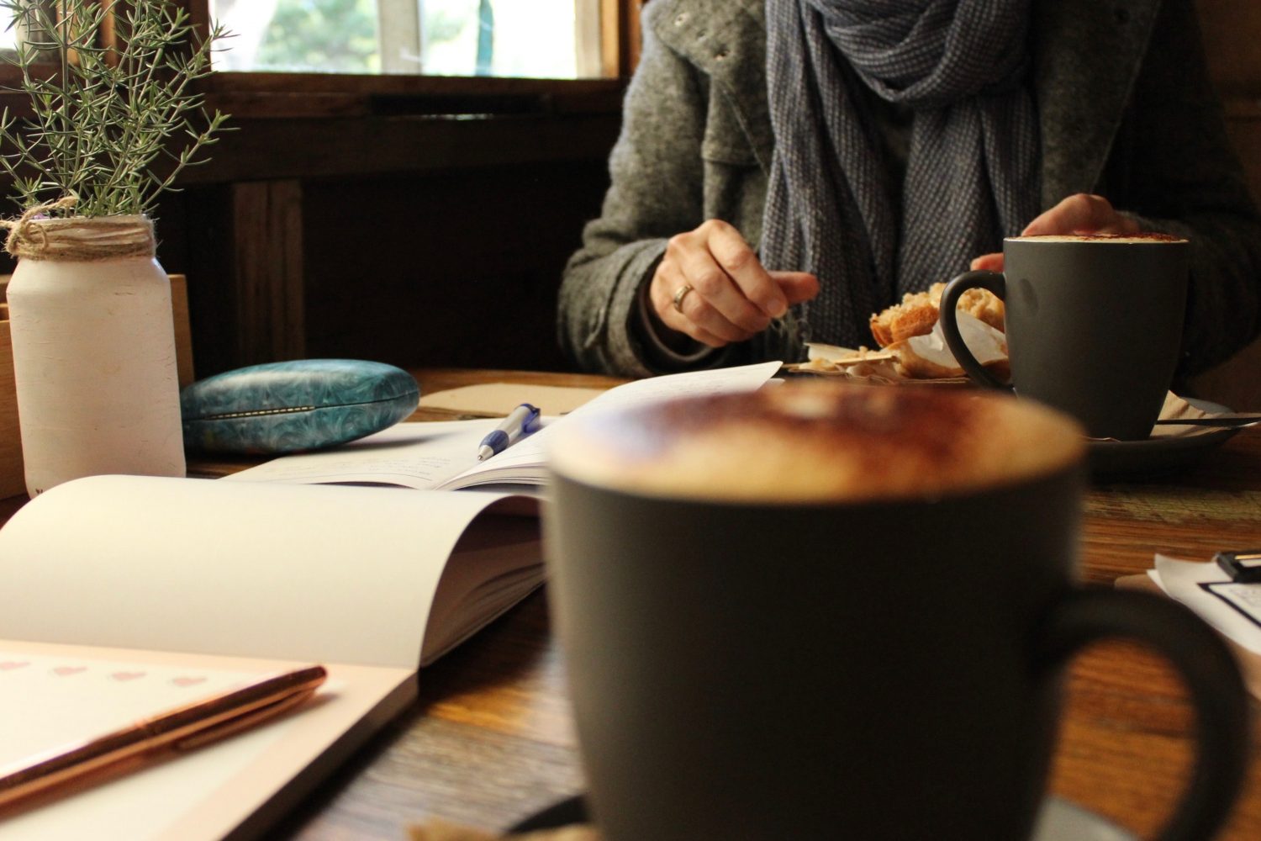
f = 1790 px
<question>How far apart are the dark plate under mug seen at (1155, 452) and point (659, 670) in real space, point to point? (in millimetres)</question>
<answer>434 mm</answer>
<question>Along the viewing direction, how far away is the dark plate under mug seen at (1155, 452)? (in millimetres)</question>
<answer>845 mm</answer>
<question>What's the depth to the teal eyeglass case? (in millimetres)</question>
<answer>958 mm</answer>
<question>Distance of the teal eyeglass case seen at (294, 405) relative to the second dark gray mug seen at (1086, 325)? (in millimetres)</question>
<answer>414 mm</answer>
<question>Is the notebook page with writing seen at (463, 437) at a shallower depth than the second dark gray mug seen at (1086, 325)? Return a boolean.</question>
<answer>False</answer>
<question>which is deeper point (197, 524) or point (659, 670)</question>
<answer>Point (197, 524)</answer>
